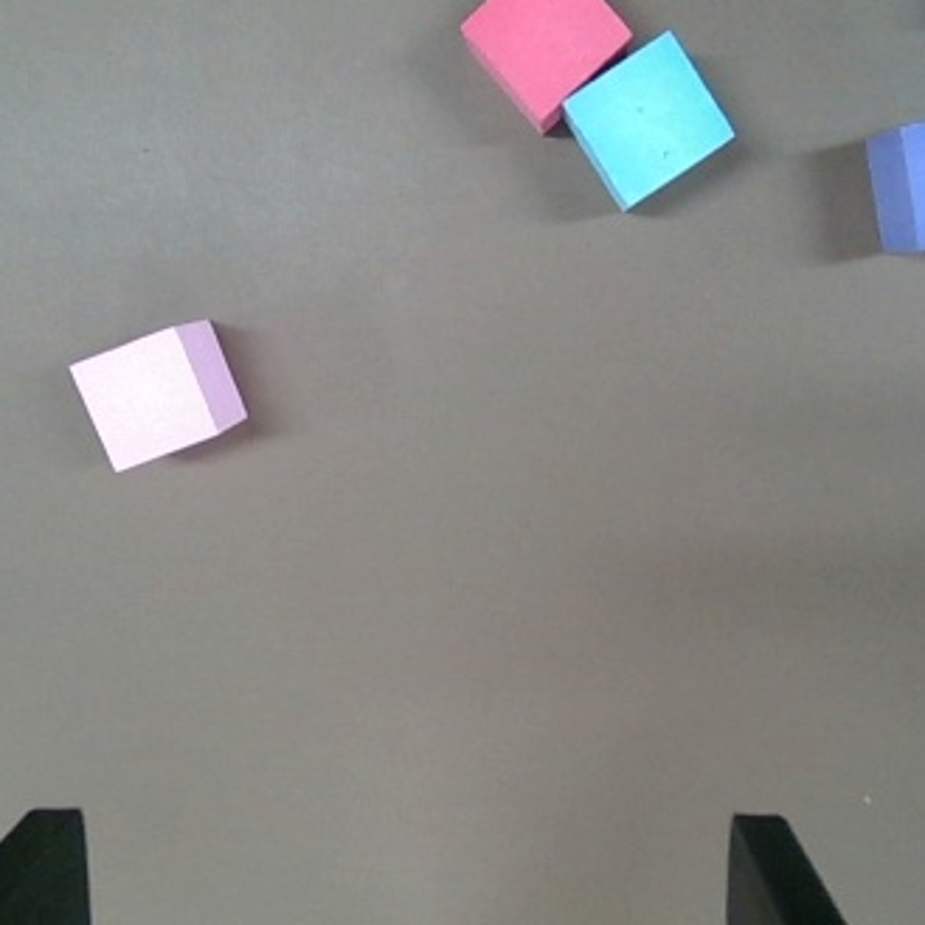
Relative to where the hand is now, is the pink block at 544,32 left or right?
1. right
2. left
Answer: 1. right
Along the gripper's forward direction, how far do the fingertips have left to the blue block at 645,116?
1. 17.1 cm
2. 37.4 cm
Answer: 2. 37.4 cm
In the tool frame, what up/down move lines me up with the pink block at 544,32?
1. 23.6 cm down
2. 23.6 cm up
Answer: 2. 23.6 cm up
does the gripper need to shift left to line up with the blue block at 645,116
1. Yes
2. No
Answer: 2. No
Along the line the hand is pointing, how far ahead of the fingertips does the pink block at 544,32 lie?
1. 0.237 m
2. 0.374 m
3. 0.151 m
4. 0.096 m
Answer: 2. 0.374 m
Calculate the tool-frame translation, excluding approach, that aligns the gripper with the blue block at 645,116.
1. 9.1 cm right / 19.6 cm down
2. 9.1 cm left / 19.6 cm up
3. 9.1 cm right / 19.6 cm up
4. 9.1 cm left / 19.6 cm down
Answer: 3. 9.1 cm right / 19.6 cm up
